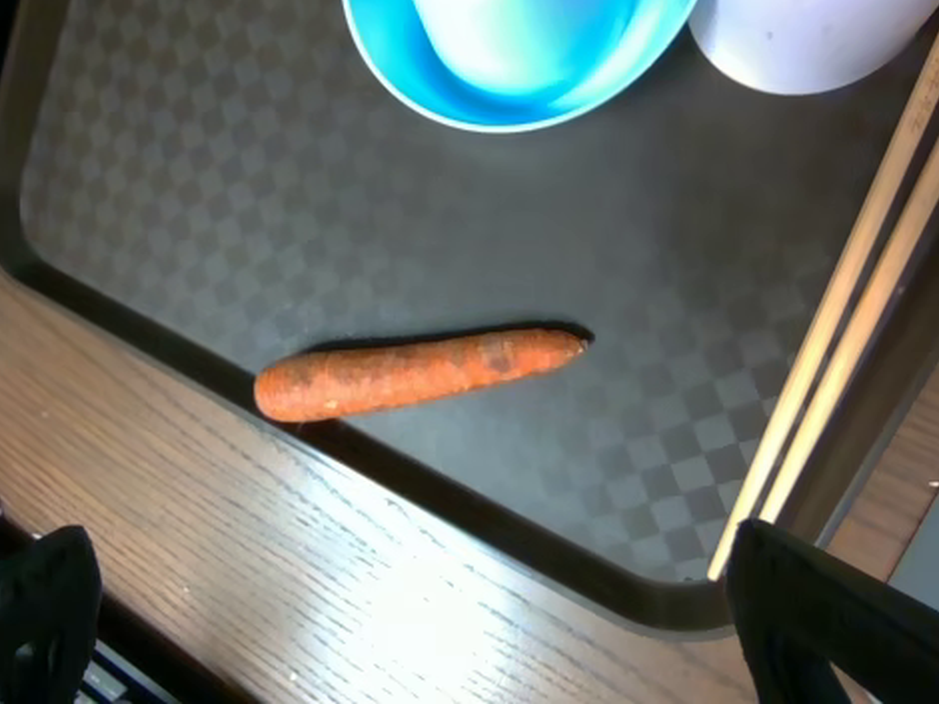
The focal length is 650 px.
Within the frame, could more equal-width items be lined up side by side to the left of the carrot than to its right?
No.
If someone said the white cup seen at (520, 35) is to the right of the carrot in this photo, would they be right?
Yes.
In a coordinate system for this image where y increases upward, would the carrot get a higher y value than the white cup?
No.
